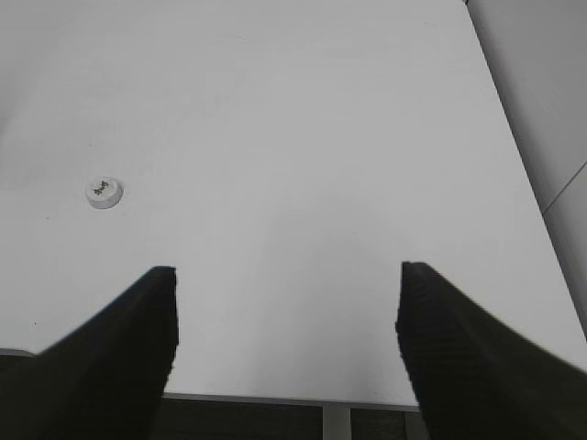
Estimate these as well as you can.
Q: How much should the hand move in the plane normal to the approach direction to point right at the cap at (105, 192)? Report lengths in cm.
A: 16.7 centimetres to the left / 9.1 centimetres down
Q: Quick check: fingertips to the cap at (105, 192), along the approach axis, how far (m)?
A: 0.291 metres
